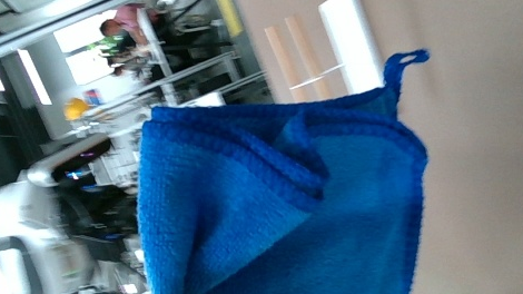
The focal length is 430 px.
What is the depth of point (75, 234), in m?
0.38
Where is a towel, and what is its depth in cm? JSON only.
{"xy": [289, 227], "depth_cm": 15.3}
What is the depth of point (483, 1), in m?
0.51
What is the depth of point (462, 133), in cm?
63.4
